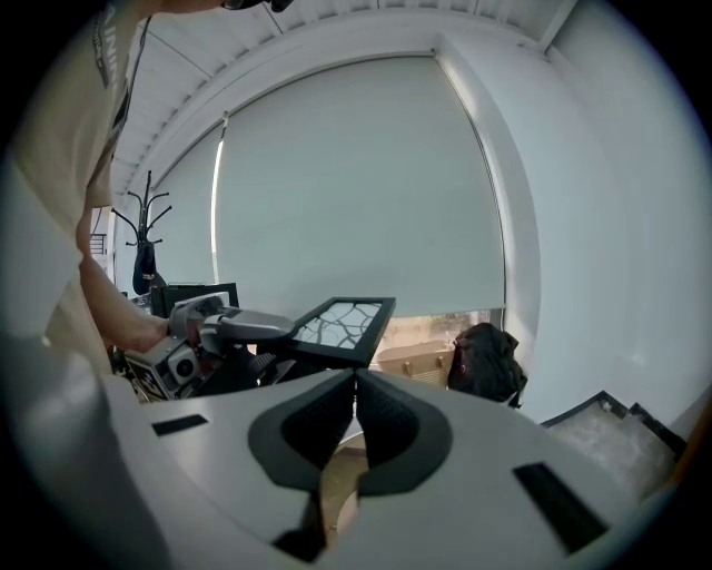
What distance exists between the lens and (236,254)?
89.4 cm

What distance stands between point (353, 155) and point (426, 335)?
3.648ft

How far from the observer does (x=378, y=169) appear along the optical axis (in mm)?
698

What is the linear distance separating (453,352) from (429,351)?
95 millimetres

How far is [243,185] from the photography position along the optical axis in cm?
84.9

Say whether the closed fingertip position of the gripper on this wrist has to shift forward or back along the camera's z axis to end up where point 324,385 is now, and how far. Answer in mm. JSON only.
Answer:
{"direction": "back", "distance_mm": 28}

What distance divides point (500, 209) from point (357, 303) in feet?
2.765

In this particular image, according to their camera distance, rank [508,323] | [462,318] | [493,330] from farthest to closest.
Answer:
1. [462,318]
2. [508,323]
3. [493,330]

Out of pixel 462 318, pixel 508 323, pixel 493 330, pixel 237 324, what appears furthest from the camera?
pixel 462 318

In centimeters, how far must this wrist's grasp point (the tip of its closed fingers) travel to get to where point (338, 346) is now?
3.7

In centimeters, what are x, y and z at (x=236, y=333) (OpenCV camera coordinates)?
(-11.5, 4.8, 13.7)

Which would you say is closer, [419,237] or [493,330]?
[493,330]

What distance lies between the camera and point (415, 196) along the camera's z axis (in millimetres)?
681

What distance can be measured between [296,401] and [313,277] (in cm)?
77.0

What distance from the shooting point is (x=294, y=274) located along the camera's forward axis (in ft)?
2.706

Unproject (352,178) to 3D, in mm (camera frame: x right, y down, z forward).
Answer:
(-21, -499, 725)

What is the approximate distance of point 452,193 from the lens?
25.48 inches

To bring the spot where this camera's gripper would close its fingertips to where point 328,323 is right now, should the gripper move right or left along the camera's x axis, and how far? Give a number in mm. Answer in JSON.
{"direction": "left", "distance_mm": 25}

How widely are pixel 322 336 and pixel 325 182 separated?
81.8 cm

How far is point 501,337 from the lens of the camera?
1.519 feet

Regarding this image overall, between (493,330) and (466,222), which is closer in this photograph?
(493,330)

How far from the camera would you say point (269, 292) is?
34.04 inches

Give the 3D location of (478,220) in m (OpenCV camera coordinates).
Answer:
(0.552, -0.281, 0.635)

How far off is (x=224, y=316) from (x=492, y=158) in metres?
1.077

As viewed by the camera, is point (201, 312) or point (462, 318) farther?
point (462, 318)

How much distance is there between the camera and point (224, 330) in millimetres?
137

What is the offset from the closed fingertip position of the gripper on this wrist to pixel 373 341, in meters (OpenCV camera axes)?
(0.022, -0.001, 0.040)
